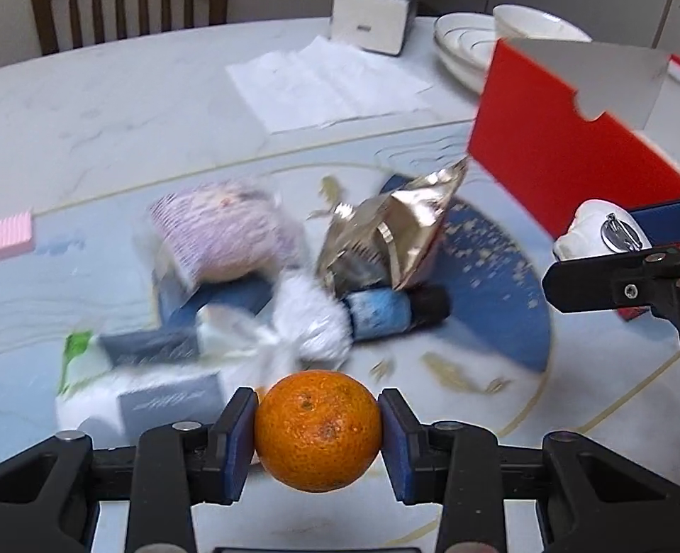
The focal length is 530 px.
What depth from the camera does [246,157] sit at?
401 mm

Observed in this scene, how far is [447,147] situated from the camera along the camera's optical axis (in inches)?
17.60

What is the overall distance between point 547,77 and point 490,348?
19.5 centimetres

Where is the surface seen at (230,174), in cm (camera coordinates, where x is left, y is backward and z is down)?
(8.0, -38.3, -7.5)

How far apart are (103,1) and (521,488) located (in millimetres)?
1257

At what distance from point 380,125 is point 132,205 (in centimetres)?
22.7

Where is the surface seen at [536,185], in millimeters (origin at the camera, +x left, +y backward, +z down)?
(-149, -379, -68)

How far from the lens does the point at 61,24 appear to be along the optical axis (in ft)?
3.220

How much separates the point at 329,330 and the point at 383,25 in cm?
42.5

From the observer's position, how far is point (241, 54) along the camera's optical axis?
1.758 feet

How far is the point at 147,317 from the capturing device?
28.5cm

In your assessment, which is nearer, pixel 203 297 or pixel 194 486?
pixel 194 486

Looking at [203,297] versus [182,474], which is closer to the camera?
[182,474]

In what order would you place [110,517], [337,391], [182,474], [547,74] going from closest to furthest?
[182,474] → [337,391] → [110,517] → [547,74]

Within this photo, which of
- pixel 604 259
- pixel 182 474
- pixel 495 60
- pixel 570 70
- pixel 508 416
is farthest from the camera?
pixel 570 70

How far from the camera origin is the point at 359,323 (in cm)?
27.6

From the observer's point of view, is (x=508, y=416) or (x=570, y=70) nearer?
(x=508, y=416)

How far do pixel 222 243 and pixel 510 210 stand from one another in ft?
0.750

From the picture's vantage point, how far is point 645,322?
12.91 inches

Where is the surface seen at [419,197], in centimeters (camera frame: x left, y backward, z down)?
(-4.5, -30.0, -4.5)

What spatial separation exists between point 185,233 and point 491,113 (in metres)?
0.262

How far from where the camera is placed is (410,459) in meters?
0.104

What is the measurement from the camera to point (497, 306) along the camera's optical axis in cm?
32.3
